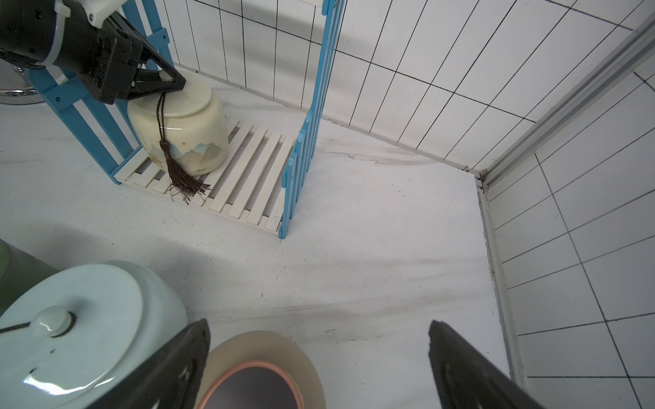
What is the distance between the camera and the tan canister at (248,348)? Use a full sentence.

Looking through the camera, the tan canister at (248,348) is about 18.7 cm away.

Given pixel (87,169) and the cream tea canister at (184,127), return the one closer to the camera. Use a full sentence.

Of pixel (87,169) and the cream tea canister at (184,127), the lower depth value goes to the cream tea canister at (184,127).

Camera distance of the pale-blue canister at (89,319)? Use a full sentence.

Looking through the camera, the pale-blue canister at (89,319) is about 17.8 cm away.

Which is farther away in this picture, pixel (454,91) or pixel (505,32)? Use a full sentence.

Seen from the camera, of pixel (454,91) and pixel (505,32) the further one is pixel (454,91).

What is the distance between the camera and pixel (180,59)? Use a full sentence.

From the viewpoint of this photo, pixel (180,59) is 61.3 cm away.

